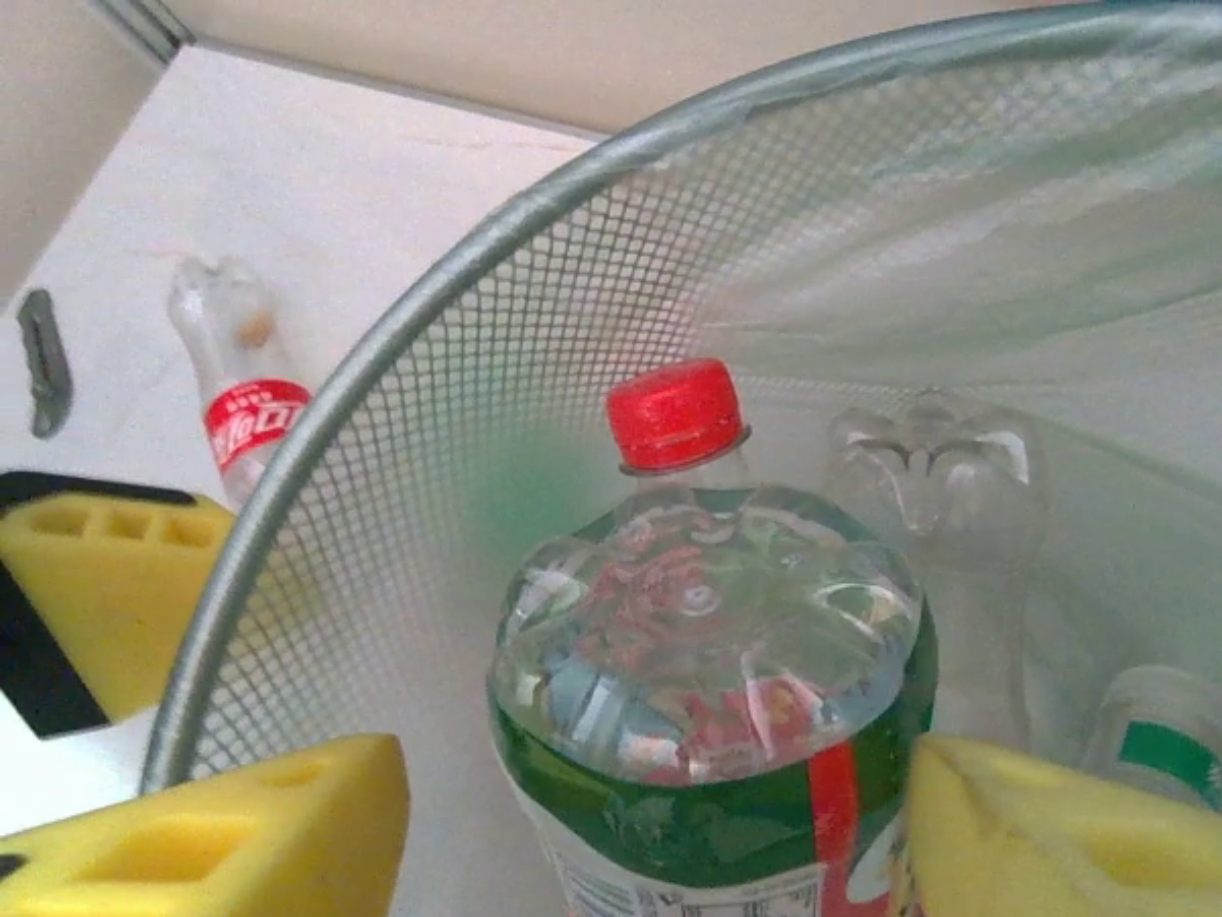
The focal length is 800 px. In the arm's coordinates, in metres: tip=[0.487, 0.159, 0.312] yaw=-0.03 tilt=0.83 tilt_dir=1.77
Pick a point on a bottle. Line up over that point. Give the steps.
Bottle: at (255, 397)
Spot straight below the gripper: (665, 773)
Offset right in the image ≈ -0.294 m
Offset up in the image ≈ 0.196 m
Image right, in the arm's axes = (cos(yaw), sin(yaw)) = (cos(-0.03), sin(-0.03)) = (1.000, -0.030)
Image up, in the arm's axes = (-sin(yaw), cos(yaw)) = (0.030, 1.000)
Move = offset right × image right + offset up × image up = -0.294 × (1.000, -0.030) + 0.196 × (0.030, 1.000) = (-0.288, 0.205) m
Goal = tip + move = (0.487, 0.159) + (-0.288, 0.205) = (0.199, 0.364) m
Distance to move = √((-0.288)² + 0.205²) = 0.354 m
Lined up before moving (within 0.02 m)? 0.354 ≥ 0.02, so no
